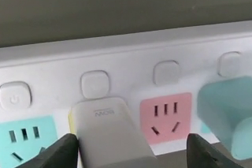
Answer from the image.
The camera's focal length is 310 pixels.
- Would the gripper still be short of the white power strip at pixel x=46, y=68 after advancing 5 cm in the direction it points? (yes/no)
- no
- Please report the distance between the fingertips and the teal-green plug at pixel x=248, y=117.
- 6.1 cm.
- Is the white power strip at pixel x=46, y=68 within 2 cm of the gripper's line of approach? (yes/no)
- no
